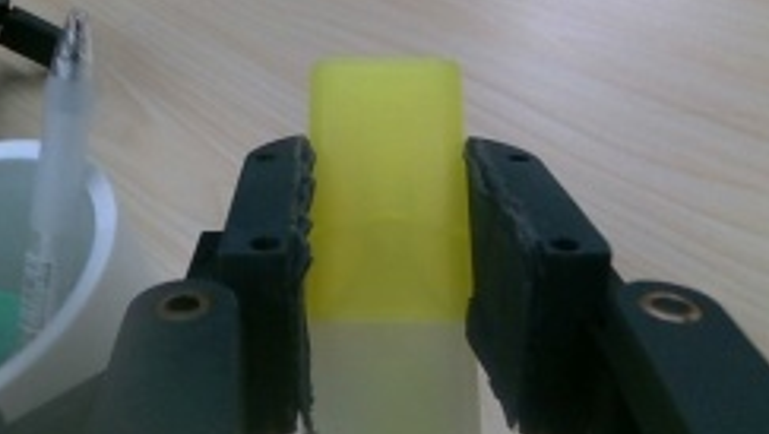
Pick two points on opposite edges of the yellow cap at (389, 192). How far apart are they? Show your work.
Physical size ≈ 3.8 cm
Opposite edges: (389, 58), (389, 318)
Apparent size = 318 - 58 = 260 px
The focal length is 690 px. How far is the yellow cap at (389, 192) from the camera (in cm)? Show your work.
Distance from the camera = focal length * physical size / apparent size = 690 * 3.8 / 260 = 10.1 cm
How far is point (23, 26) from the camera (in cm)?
37.2
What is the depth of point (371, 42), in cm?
36.4
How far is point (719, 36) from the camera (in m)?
0.321
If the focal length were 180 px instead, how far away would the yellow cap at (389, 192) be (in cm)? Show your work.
Distance from the camera = focal length * physical size / apparent size = 180 * 3.8 / 260 = 2.6 cm
